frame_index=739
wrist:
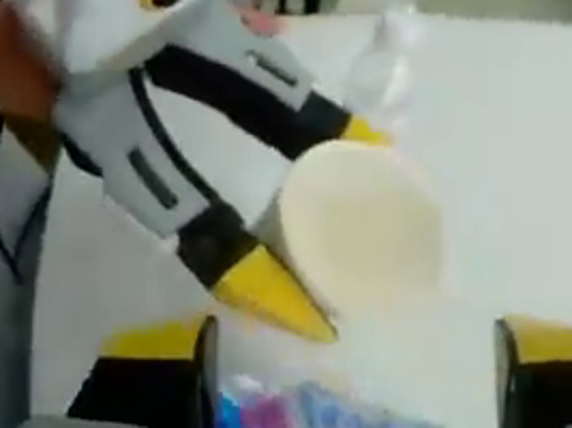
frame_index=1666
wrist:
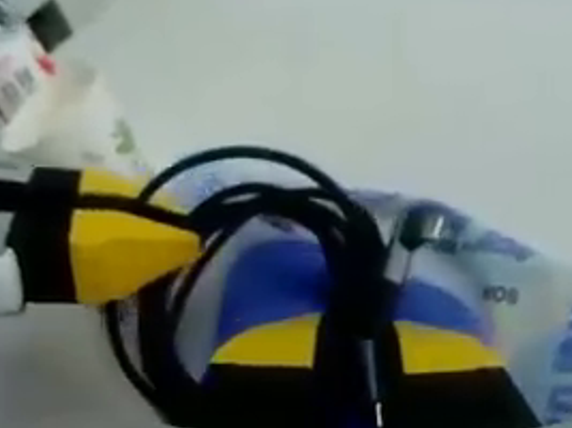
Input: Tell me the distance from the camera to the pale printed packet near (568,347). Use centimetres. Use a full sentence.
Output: The z-distance from the camera to the pale printed packet near (568,347) is 11.8 centimeters.
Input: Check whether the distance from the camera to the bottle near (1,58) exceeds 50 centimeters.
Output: No.
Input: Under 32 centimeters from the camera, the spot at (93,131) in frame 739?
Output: Yes.
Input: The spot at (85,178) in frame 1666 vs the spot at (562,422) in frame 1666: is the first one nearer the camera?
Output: No.
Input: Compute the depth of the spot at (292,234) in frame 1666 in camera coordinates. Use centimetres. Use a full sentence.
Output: The depth of the spot at (292,234) in frame 1666 is 20.3 centimeters.
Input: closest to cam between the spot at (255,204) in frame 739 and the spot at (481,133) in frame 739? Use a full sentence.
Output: Checking the spot at (255,204) in frame 739 against the spot at (481,133) in frame 739, the one with less depth is the spot at (255,204) in frame 739.
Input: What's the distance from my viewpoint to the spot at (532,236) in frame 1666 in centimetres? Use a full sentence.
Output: From the lens, the spot at (532,236) in frame 1666 is about 16.2 centimeters away.
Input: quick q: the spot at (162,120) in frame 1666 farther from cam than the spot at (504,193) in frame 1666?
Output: Yes.
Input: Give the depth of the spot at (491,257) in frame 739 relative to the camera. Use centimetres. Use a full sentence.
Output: The distance between the camera and the spot at (491,257) in frame 739 comes out to 37.2 centimeters.
